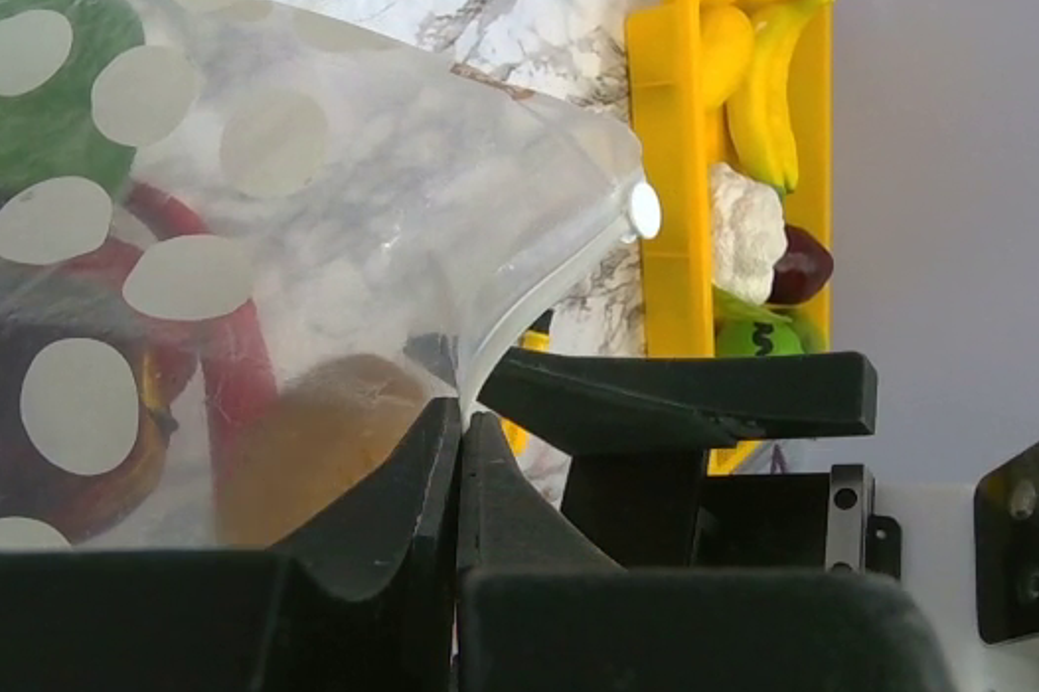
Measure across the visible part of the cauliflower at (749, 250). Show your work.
Real size ≈ 9.2 cm
Opposite edges: (746, 179), (752, 302)
Size in the image = √((752 - 746)² + (302 - 179)²) = 123 px
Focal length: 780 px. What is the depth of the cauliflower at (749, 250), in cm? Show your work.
Distance from the camera = focal length · real size / size in the image = 780 · 9.2 / 123 = 58.3 cm
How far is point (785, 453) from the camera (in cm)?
85.0
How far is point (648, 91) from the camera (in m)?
0.55
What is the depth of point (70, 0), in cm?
22.4
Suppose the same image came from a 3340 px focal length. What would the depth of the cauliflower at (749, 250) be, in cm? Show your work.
Distance from the camera = focal length · real size / size in the image = 3340 · 9.2 / 123 = 249.8 cm
